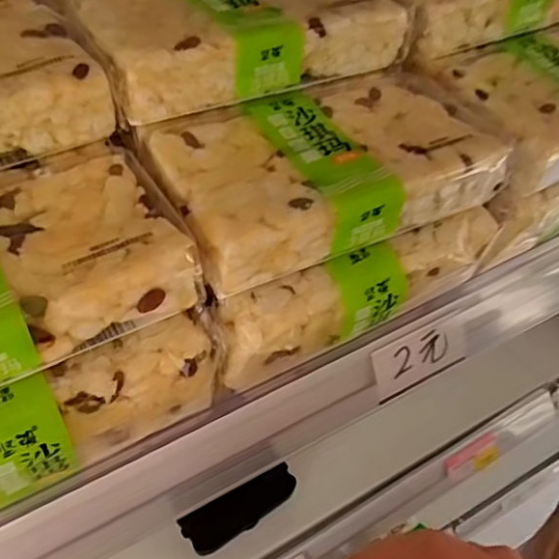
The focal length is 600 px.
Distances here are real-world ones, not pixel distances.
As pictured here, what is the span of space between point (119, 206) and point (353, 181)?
0.319 feet

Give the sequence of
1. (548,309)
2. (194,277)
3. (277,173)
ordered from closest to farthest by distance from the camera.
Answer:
(194,277), (277,173), (548,309)

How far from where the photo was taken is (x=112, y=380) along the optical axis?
0.735ft

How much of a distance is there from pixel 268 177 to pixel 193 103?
0.053 metres

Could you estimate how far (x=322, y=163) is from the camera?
26.4cm

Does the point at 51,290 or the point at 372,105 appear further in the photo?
the point at 372,105

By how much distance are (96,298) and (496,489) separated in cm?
97.3

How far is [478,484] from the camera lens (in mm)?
1013

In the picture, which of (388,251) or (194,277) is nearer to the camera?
(194,277)

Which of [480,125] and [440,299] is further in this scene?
[440,299]

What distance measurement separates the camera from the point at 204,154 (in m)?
0.262

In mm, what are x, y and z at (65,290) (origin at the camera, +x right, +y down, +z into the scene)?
(-74, 4, 206)

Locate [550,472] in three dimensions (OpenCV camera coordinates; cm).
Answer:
(71.4, 50.9, 162.7)

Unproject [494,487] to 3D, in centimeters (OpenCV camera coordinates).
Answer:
(35.5, 34.3, 101.6)

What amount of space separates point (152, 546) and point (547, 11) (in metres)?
0.496

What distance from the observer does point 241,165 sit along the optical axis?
0.260 m

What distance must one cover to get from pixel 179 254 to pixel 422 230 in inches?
5.02

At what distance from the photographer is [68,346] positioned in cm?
21.5

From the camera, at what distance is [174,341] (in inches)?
9.40

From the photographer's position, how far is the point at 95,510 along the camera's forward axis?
0.491 metres

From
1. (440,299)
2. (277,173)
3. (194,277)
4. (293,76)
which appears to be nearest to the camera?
(194,277)

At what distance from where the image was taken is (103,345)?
0.231 m

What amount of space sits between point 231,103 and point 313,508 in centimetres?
41.8
